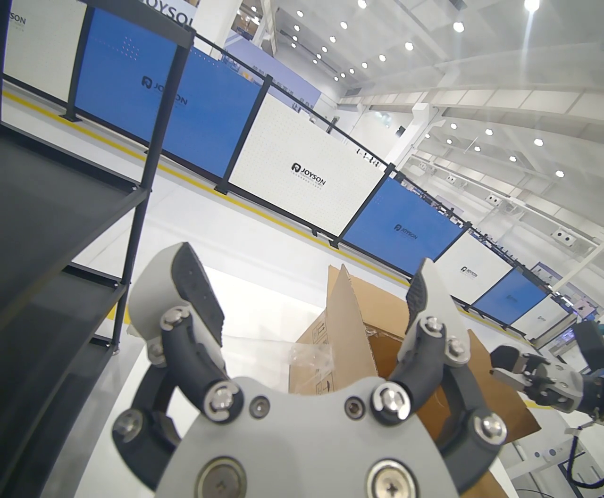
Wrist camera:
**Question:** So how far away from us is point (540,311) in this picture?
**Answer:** 3993 mm.

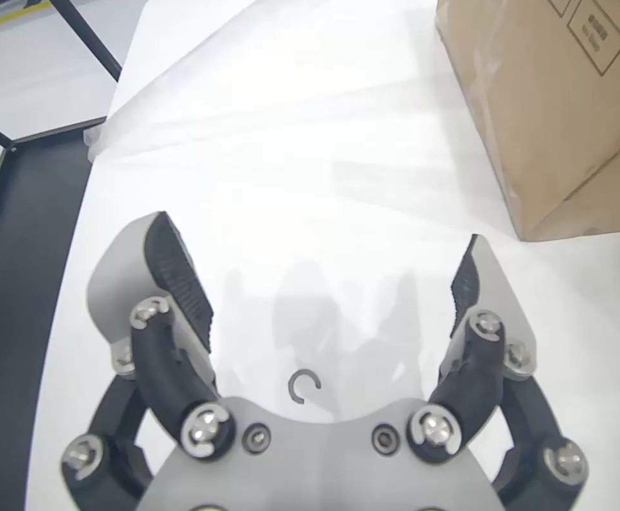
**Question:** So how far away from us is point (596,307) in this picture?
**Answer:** 165 mm.

